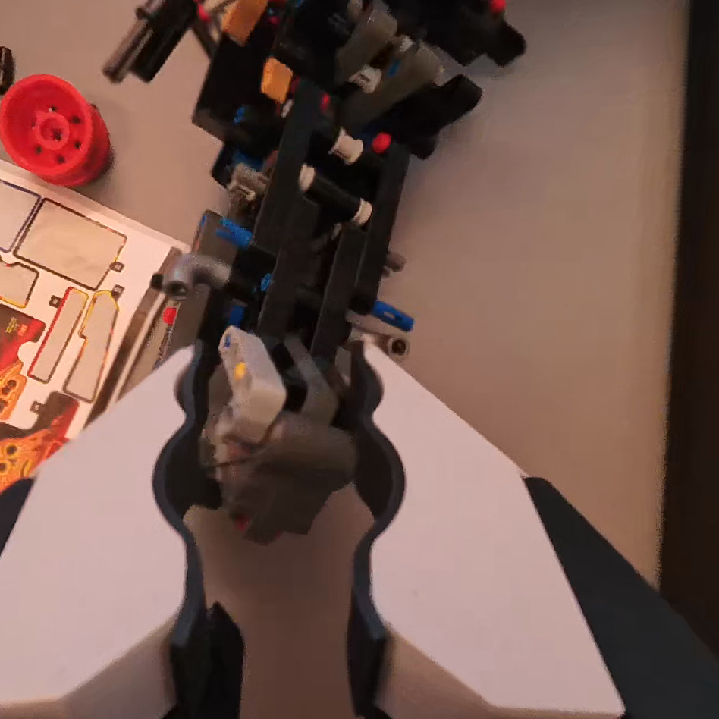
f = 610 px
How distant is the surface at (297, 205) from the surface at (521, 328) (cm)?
11.1 cm.
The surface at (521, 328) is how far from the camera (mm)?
232 mm.
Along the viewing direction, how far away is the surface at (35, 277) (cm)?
20.0 cm.
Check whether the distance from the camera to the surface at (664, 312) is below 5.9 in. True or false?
False.
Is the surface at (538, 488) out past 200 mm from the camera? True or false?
False.
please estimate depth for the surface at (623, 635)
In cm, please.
7.2 cm.
